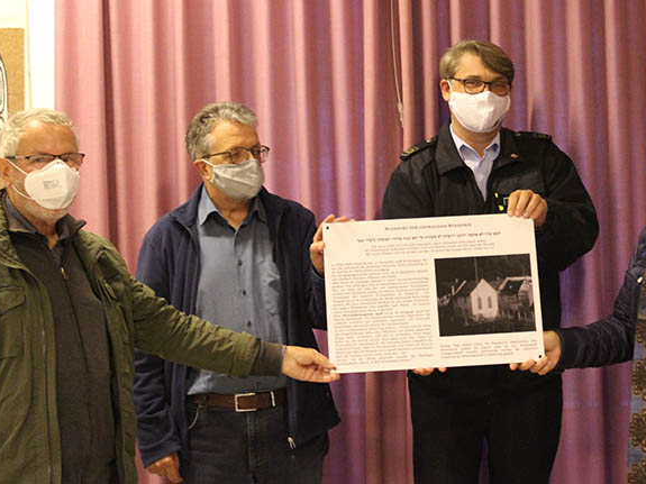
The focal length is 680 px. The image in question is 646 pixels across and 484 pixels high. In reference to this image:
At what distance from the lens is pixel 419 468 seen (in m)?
2.58

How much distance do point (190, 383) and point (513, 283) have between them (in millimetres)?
1246

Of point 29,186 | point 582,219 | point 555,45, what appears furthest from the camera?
point 555,45

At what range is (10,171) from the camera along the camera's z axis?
2.11m

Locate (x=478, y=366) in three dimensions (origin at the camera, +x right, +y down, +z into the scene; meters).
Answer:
(0.58, 0.46, 2.50)

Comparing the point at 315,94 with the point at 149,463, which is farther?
the point at 315,94

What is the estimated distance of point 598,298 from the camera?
293cm

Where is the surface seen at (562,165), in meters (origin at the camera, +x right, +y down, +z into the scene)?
(0.94, -0.30, 2.63)

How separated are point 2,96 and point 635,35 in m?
2.89

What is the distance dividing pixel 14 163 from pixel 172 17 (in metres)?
1.37

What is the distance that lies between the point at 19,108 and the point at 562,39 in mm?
2494

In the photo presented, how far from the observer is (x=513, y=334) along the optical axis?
231 centimetres

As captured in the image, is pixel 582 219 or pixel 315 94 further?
pixel 315 94

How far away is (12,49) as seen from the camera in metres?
3.26

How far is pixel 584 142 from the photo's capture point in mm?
2941

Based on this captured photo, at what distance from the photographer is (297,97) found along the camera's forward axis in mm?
3102

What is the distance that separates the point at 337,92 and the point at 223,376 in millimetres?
1349

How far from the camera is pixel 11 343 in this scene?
194 cm

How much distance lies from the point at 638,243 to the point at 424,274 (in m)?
0.81

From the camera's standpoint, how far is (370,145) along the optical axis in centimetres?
299

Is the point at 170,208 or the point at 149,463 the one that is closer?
the point at 149,463

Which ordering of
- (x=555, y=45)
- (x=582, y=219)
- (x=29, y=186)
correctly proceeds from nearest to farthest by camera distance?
(x=29, y=186), (x=582, y=219), (x=555, y=45)

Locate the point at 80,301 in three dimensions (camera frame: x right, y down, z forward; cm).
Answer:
(-73, 18, 211)
